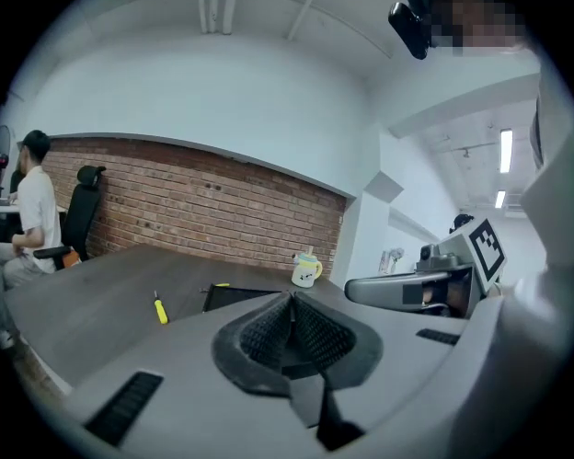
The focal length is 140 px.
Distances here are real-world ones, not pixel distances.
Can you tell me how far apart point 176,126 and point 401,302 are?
3.909 ft

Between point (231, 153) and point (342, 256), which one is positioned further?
point (342, 256)

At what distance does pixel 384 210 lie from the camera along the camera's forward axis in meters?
1.117

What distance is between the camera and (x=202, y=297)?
15.28 inches

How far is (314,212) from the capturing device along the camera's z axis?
1.098 m

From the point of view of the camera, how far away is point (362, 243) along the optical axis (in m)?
1.048

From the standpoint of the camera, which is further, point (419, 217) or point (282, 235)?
point (419, 217)

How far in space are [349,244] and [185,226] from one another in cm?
122.1

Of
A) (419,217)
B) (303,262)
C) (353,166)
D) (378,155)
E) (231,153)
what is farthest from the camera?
(419,217)

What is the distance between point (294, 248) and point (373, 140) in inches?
44.93

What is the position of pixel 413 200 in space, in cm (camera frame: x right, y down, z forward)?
(160.4, -35.2, 136.6)

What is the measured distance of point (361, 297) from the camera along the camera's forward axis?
0.399ft

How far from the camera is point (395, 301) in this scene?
0.337ft

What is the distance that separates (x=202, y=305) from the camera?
350 mm

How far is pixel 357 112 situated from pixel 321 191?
95.4 centimetres

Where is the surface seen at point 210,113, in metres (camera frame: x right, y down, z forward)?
(-0.502, -0.745, 0.665)

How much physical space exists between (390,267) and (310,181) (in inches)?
56.44

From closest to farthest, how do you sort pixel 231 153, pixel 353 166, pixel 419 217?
pixel 231 153 < pixel 353 166 < pixel 419 217

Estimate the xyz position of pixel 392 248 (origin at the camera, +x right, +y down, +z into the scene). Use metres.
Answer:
(1.290, 0.246, 1.450)

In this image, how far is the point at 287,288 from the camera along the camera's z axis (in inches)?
24.69

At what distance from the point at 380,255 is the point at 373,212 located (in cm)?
40.7

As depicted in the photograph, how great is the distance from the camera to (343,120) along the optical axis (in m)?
0.986

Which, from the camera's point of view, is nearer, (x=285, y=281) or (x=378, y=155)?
(x=285, y=281)
